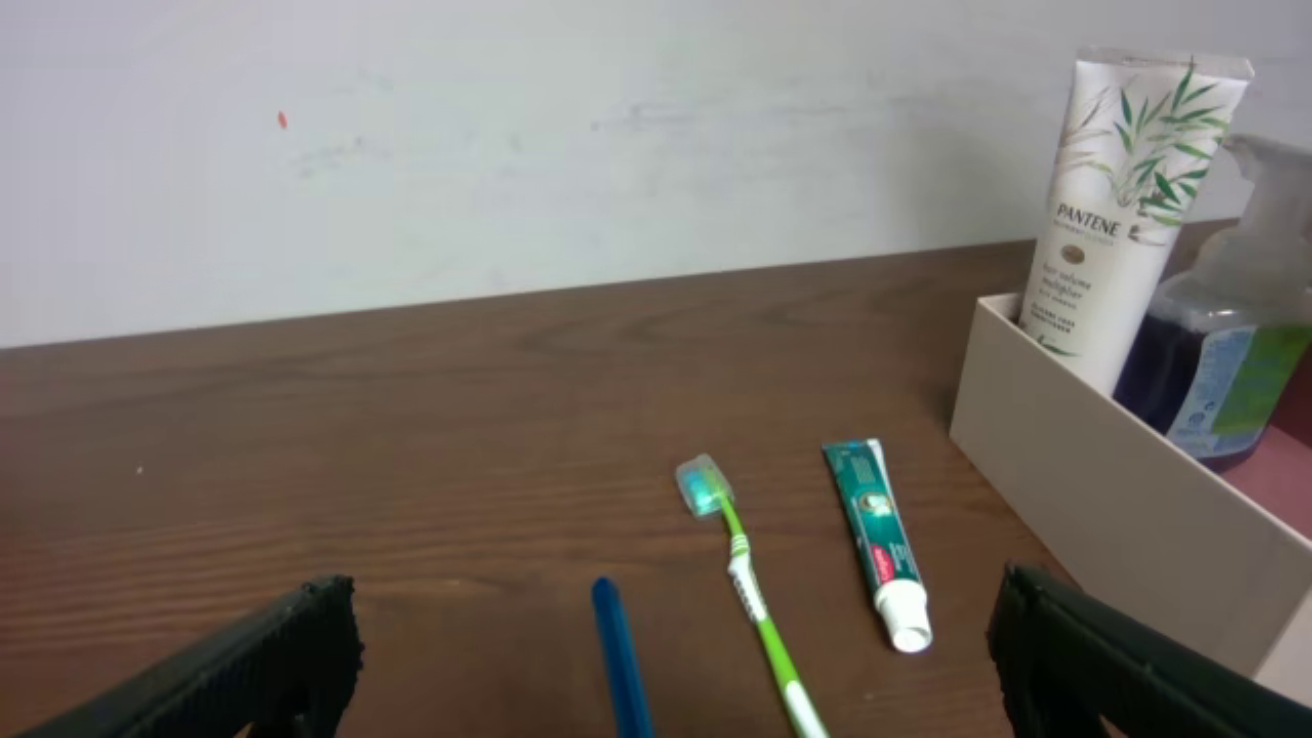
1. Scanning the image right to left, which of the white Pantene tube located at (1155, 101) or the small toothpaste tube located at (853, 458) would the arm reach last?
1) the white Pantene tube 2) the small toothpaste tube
2
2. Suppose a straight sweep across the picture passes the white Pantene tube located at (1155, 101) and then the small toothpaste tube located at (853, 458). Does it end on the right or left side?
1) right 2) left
2
